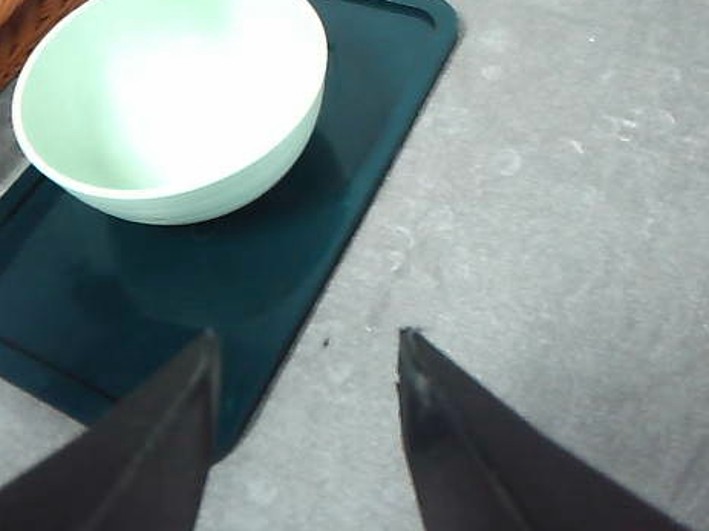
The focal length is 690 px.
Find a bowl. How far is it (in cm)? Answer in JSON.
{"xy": [167, 98], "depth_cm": 34.2}
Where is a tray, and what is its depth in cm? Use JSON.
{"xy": [66, 297], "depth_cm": 30.2}
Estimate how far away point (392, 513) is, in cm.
23.9
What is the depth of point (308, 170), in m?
0.324
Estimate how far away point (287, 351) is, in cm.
27.7
